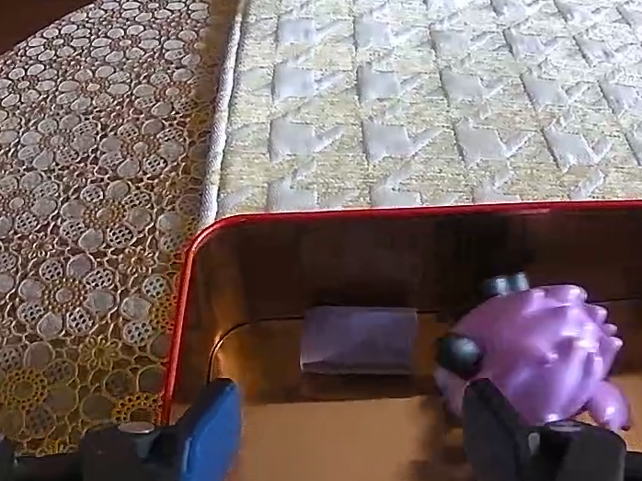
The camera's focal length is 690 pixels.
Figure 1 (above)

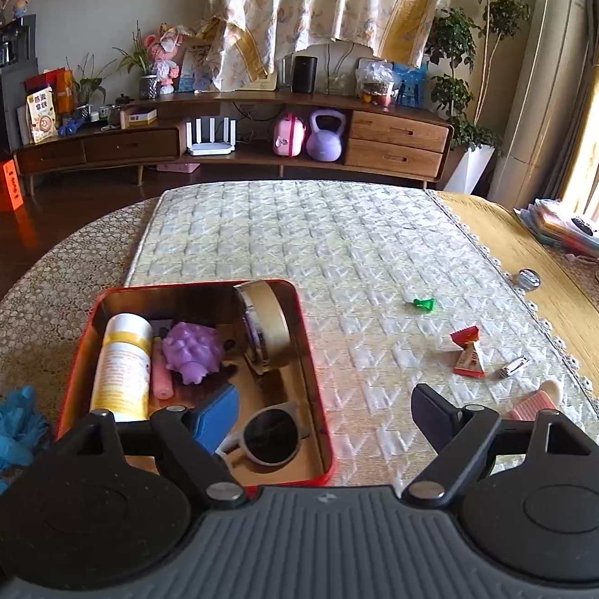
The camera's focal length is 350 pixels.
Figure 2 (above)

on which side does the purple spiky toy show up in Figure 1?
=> right
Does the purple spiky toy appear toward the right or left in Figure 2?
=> left
